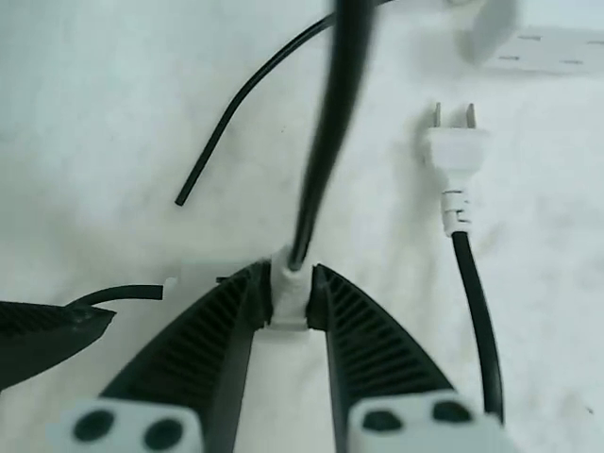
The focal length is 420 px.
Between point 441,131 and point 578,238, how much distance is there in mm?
56

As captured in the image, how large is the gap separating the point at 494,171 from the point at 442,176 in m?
0.017

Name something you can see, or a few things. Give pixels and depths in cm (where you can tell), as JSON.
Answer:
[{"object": "white socket block", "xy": [528, 42], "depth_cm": 14.0}, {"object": "small white plug", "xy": [288, 300]}]

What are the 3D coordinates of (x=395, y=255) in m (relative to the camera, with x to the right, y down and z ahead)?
(0.029, 0.010, 0.144)

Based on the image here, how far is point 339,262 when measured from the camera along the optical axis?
14.6 cm

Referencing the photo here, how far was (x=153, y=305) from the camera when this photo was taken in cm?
15.0

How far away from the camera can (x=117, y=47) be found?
16.0cm

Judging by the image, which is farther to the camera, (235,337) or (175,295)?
(175,295)

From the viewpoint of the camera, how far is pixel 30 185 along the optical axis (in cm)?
15.8

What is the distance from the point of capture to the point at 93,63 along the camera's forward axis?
0.160 metres

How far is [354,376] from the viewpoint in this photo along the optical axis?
0.297 feet

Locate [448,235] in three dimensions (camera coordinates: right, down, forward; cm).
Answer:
(4.5, 0.3, 13.9)

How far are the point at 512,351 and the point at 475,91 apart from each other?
8.7 cm

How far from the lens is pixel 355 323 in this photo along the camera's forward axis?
107 mm

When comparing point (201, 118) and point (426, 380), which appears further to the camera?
point (201, 118)

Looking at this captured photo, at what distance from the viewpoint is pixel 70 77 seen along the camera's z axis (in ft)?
0.525

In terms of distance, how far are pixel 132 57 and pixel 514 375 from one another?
0.173 metres
